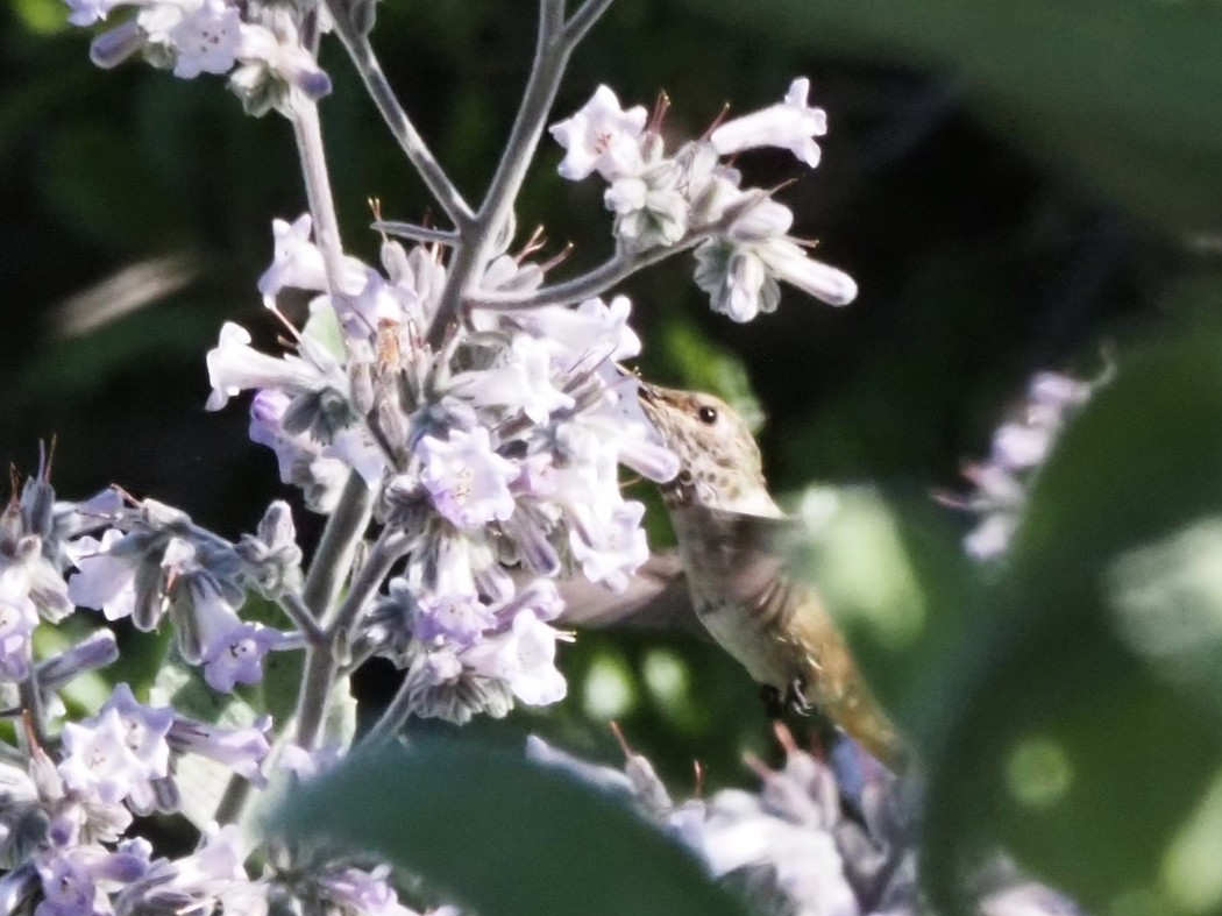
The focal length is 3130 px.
which one closer to camera, the spot at (653, 205) or the spot at (1070, 844)?
Answer: Of the spot at (1070, 844) and the spot at (653, 205), the one nearer the lens is the spot at (1070, 844).
The flower cluster seen at (455, 460) is it farther from camera than the spot at (568, 850)? Return a boolean.
Answer: True
camera to the spot at (1202, 896) distance pls
Roughly is fine.
Answer: Along the camera's viewing axis, the spot at (1202, 896) is 25 cm out.
dist the flower cluster seen at (455, 460) to the spot at (1070, 844)? Roughly is fine.
Answer: The flower cluster seen at (455, 460) and the spot at (1070, 844) sit about 25 cm from each other.
